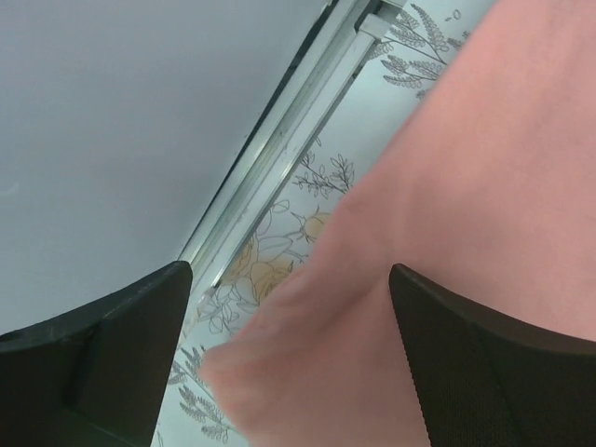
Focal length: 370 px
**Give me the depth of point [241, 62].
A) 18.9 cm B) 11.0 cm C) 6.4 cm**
A)

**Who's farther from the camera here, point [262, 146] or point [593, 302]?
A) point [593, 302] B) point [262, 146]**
B)

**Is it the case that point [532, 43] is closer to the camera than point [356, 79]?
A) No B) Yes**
B)

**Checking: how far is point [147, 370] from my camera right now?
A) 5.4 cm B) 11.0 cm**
B)

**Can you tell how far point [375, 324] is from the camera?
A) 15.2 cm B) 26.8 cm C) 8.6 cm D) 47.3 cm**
A)

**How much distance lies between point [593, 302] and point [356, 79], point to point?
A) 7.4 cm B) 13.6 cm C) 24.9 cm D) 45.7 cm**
B)

